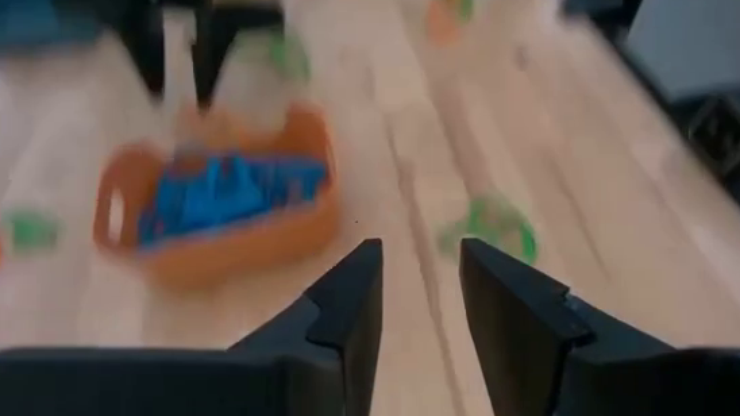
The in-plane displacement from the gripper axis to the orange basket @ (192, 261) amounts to 13 cm left and 8 cm down.
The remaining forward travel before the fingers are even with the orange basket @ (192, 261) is 14 cm.
